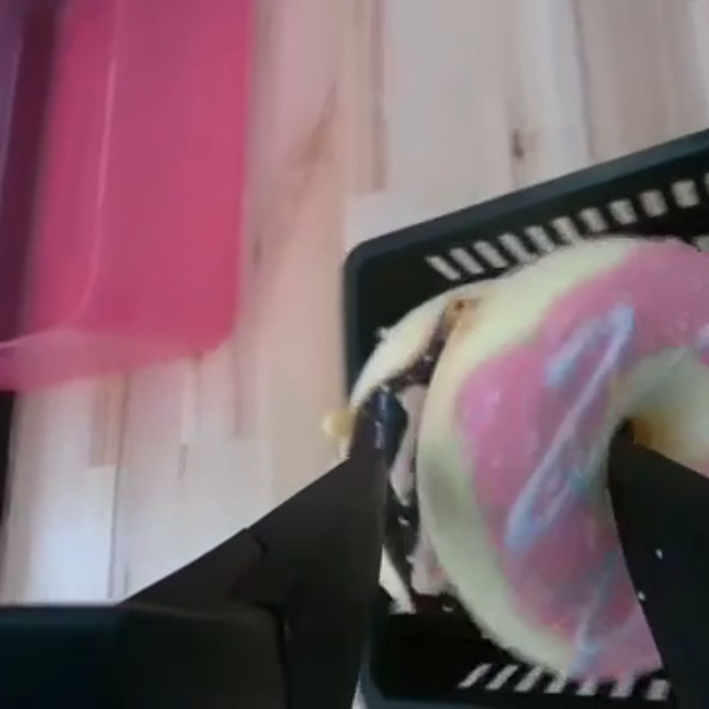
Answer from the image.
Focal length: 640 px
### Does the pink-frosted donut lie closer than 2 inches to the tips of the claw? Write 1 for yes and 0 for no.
1

